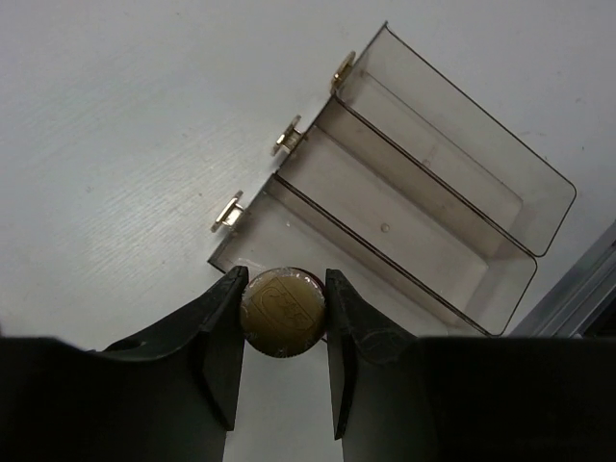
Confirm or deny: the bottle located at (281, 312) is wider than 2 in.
Nope
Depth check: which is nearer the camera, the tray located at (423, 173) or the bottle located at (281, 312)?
bottle
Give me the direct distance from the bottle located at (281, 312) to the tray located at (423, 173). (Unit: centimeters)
29.4
